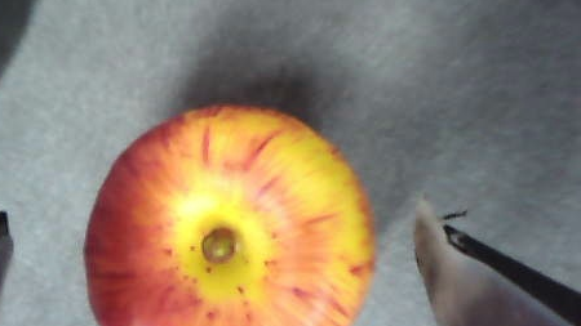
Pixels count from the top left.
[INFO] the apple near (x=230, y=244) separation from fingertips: 0.2 inches
